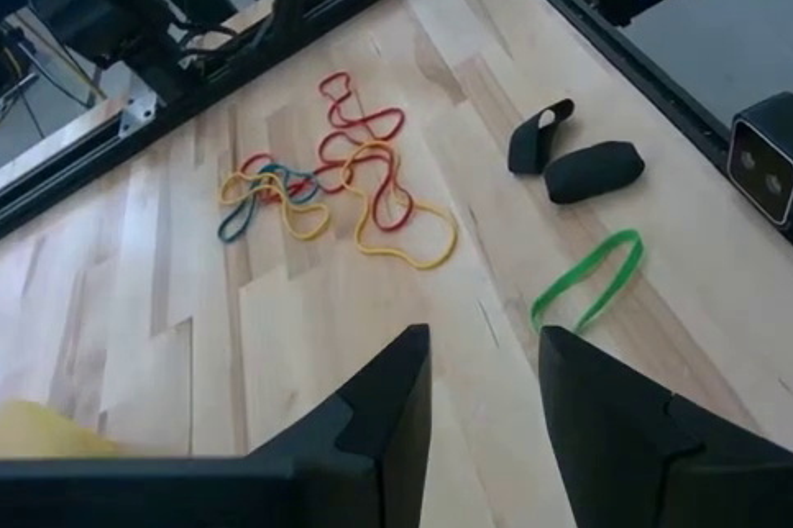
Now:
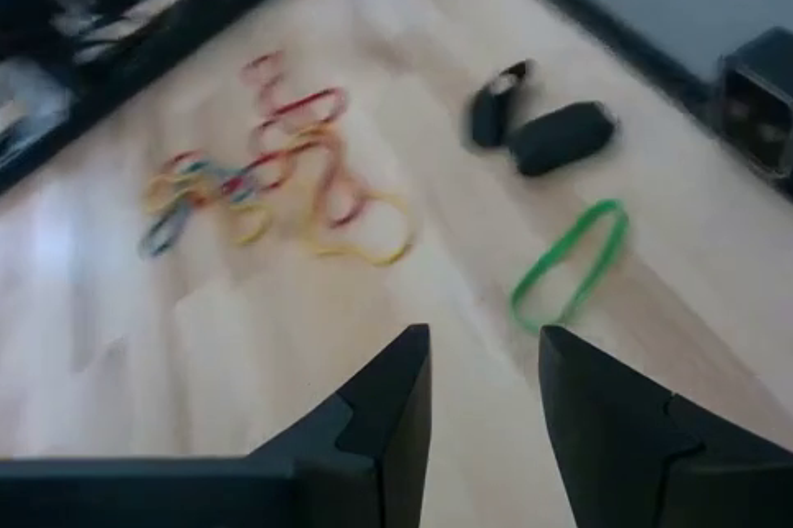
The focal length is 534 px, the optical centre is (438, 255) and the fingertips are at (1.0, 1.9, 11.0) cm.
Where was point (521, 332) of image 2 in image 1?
[537, 338]
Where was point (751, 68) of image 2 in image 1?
[759, 125]
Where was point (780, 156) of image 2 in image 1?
[786, 206]
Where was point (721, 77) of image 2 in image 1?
[735, 132]
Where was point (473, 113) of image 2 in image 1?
[517, 143]
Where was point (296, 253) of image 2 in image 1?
[350, 251]
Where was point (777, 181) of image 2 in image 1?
[777, 227]
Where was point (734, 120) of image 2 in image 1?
[745, 170]
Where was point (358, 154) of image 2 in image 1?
[412, 169]
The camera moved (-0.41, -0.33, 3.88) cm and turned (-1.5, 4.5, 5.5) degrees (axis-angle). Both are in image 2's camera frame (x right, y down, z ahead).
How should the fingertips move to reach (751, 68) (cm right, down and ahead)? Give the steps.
Same point in image 1: (759, 125)
Lens distortion: small
Corrected for the turn = (759, 125) rotated by (1.5, -4.5, -5.5) degrees = (693, 89)
Disparity in x = 693 - 751 = -58 px
Pixels from centre = 693 - 438 = 255 px
Depth = (focal length * move right - pixels from centre * move ahead) / disparity = (534 * (-0.41) - 255 * 3.88) / (-58) = (-218.94 - 989.4) / (-58) = -1208.34 / (-58) = 20.8 cm
Right of the camera: about 12.3 cm
Down from the camera: about -7.5 cm
Offset = (right, down, depth) - fingertips = (12.3, -7.5, 20.8) - (1.0, 1.9, 11.0) = (11.3, -9.4, 9.8) cm
Would closing now pinch that exact spot? no
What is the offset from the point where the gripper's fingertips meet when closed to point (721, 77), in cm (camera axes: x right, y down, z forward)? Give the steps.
Same point in image 1: (735, 132)
Lens distortion: small
Corrected for the turn = (735, 132) rotated by (1.5, -4.5, -5.5) degrees = (671, 97)
Disparity in x = 671 - 721 = -50 px
Pixels from centre = 671 - 438 = 233 px
Depth = (focal length * move right - pixels from centre * move ahead) / disparity = (534 * (-0.41) - 233 * 3.88) / (-50) = (-218.94 - 904.04) / (-50) = -1122.98 / (-50) = 22.5 cm
Right of the camera: about 12.1 cm
Down from the camera: about -7.6 cm
Offset = (right, down, depth) - fingertips = (12.1, -7.6, 22.5) - (1.0, 1.9, 11.0) = (11.1, -9.5, 11.5) cm
Would closing now pinch that exact spot? no
